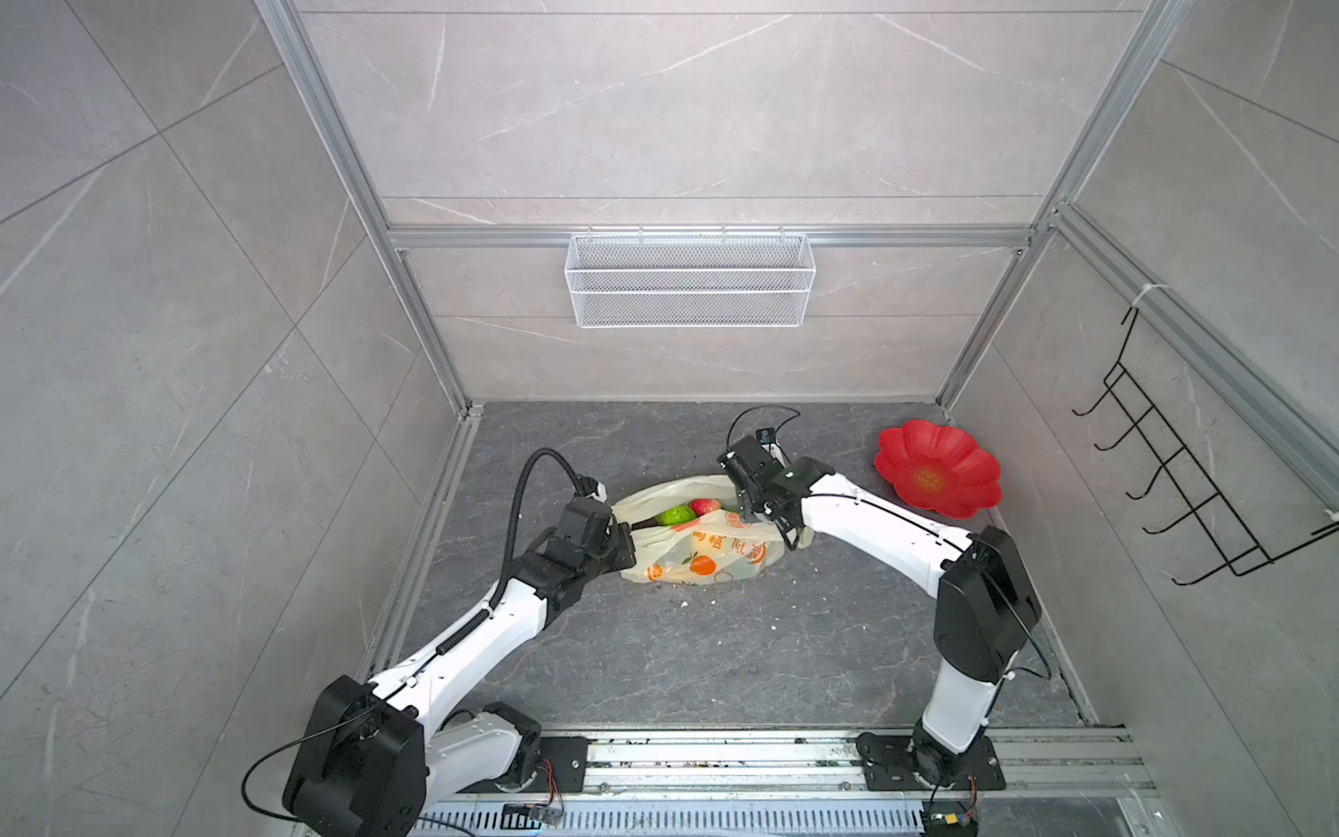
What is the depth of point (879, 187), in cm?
88.7
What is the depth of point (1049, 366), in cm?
94.7
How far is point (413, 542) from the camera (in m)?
1.05
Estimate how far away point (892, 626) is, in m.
0.89
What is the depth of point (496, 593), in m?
0.55
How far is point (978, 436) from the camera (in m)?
1.13
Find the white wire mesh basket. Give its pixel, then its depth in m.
(641, 274), 0.987 m
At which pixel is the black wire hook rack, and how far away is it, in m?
(1242, 553), 0.594 m
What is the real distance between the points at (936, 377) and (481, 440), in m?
1.09
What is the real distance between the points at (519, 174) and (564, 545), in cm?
63.9
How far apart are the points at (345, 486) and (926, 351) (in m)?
1.20
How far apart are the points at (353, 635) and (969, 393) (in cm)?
138.8
